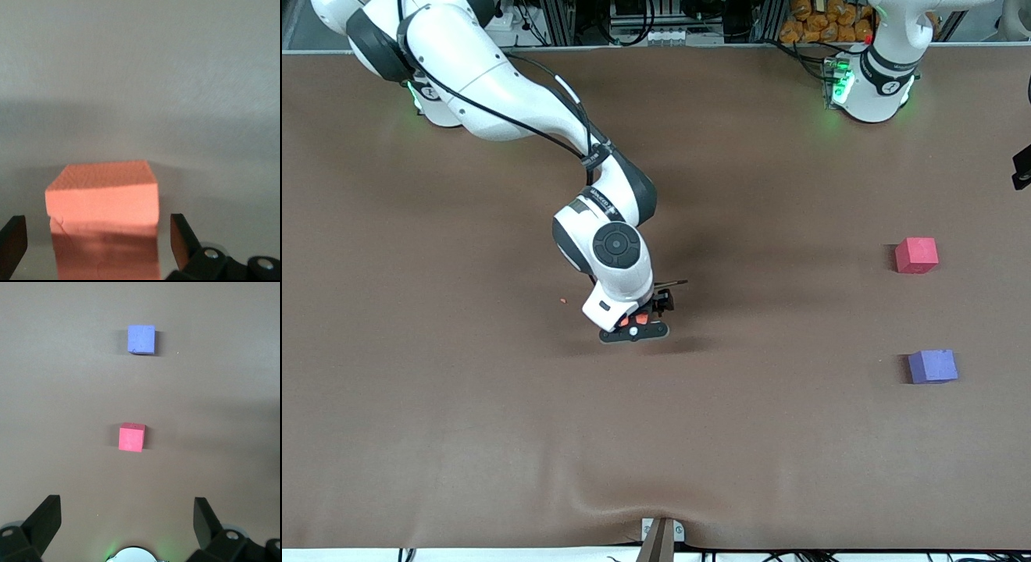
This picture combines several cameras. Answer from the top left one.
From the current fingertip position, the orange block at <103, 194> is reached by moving 0.4 centimeters right, 2.9 centimeters up and 3.2 centimeters back.
